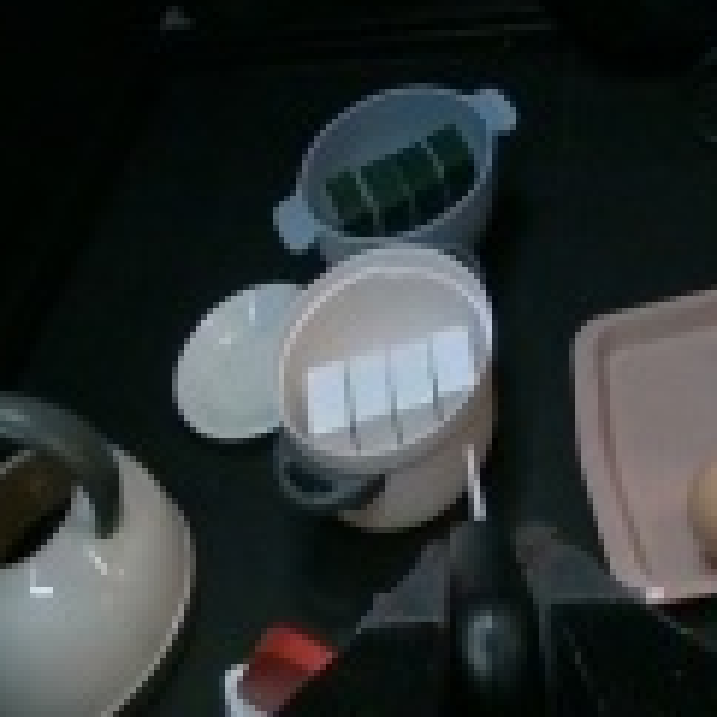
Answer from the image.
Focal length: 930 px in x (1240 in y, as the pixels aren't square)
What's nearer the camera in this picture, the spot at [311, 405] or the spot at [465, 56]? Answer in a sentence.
Pretty sure it's the spot at [311, 405].

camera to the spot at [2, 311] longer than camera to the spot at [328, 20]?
No

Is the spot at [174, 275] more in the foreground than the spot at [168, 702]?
No

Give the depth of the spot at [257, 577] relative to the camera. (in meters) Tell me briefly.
About 0.494m from the camera.

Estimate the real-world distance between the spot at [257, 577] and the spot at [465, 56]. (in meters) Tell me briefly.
Roughly 0.370m in a straight line.

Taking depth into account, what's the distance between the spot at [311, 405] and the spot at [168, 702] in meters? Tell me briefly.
Estimated: 0.132m.

